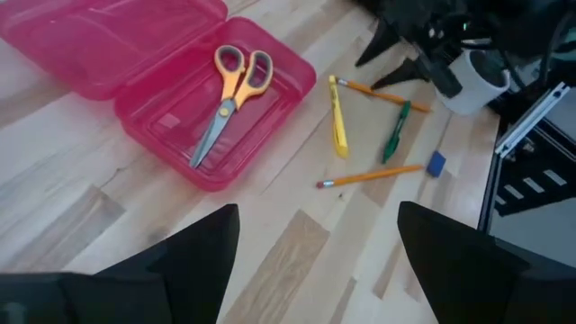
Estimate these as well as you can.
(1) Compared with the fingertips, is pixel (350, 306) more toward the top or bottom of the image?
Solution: Bottom.
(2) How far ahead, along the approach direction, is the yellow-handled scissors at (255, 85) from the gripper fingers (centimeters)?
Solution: Approximately 29.6 cm.
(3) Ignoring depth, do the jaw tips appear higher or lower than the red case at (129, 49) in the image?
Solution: Lower.
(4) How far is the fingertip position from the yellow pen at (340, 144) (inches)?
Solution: Approximately 11.3 in.
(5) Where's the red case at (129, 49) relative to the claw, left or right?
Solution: Left.
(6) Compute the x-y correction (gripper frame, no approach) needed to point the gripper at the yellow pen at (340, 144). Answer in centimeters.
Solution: Right 5.5 cm; down 5.1 cm.
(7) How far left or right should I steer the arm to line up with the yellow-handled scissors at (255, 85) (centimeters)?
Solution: Left 5.8 cm.
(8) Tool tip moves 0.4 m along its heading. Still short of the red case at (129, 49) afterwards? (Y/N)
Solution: N.
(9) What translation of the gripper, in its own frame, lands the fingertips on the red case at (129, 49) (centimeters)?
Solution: Left 19.8 cm; up 6.7 cm; forward 26.3 cm.
